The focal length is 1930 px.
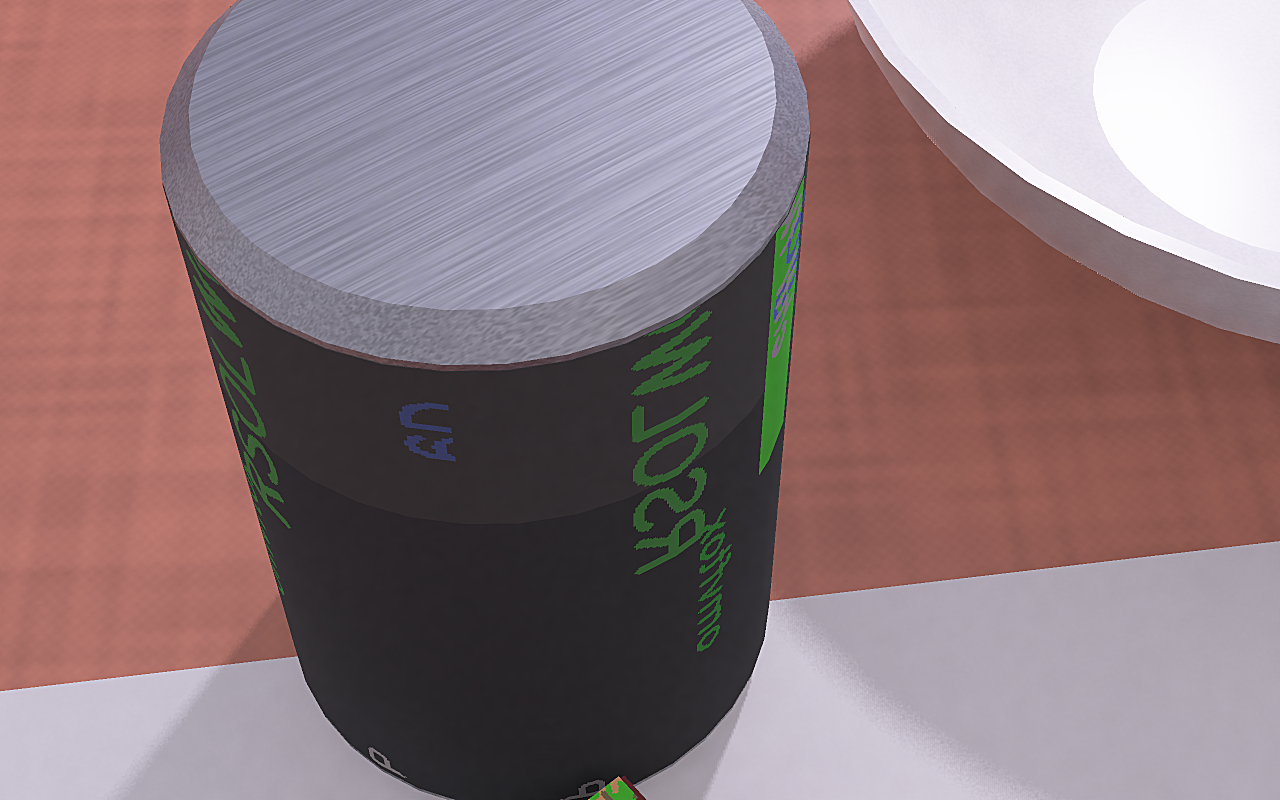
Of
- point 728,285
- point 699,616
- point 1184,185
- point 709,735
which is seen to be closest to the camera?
point 728,285

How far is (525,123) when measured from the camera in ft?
0.702

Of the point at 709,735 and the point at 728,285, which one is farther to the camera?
the point at 709,735

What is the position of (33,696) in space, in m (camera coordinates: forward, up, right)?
(0.295, -0.045, -0.093)

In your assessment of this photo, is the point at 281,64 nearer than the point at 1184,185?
Yes

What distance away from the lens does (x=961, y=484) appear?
319 mm

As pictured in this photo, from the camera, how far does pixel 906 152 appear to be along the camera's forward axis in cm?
36.7

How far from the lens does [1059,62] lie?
0.375m

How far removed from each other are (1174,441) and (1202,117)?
7.6 centimetres

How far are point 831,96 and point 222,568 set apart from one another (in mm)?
151

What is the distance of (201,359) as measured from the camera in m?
0.337

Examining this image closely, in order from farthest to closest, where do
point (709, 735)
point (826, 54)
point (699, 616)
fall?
point (826, 54)
point (709, 735)
point (699, 616)

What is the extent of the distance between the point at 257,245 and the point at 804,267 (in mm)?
162

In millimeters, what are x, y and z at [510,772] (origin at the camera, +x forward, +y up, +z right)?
(269, -52, -18)

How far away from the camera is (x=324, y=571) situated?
0.794 ft

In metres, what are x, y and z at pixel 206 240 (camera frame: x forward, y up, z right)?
(0.207, 0.017, -0.046)

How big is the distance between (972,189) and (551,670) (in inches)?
6.07

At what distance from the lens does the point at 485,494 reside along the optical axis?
216mm

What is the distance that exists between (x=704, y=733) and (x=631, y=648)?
0.128 ft

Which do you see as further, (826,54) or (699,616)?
(826,54)

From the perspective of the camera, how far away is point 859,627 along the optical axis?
0.301 meters

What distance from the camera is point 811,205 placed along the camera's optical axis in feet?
1.176

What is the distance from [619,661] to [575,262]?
0.069 metres
